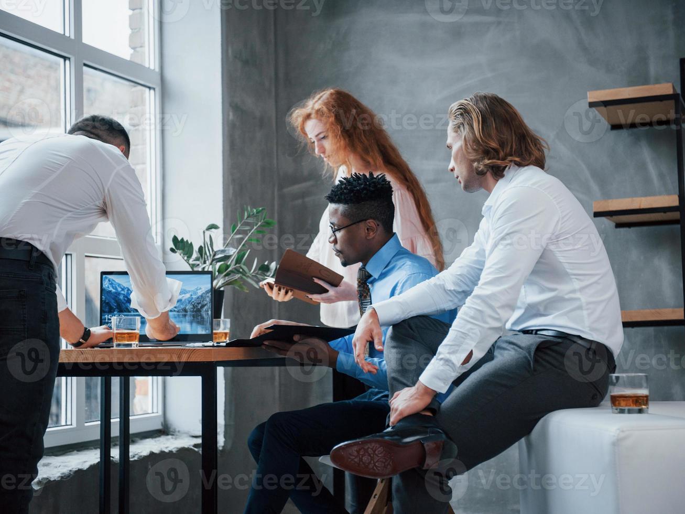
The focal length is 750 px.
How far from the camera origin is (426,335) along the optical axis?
178 cm

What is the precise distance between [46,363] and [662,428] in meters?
1.25

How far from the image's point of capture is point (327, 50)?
3.97 metres

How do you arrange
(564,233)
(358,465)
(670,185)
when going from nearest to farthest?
(358,465) → (564,233) → (670,185)

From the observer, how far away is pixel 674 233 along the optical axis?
326cm

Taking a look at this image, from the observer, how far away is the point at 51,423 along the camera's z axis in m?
2.93

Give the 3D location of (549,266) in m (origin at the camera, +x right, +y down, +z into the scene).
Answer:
(0.47, 0.02, 1.69)

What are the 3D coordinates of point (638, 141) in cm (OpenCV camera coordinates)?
(133, -52, 335)

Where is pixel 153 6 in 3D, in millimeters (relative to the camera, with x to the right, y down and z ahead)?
(-912, -1209, 3604)

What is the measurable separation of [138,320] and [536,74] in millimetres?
2287

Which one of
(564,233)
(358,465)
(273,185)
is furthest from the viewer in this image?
(273,185)

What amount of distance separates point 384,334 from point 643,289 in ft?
5.95

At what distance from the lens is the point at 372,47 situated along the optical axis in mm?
3881

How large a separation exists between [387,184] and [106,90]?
1681 mm

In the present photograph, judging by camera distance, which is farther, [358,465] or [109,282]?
[109,282]

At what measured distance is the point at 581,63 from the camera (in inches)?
136

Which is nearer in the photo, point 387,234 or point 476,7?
point 387,234

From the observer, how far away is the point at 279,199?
3971mm

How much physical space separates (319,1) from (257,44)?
1.40ft

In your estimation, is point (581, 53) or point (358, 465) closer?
point (358, 465)

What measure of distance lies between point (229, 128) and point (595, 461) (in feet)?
8.74

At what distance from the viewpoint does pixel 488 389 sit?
62.1 inches

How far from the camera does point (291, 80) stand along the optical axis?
402 centimetres
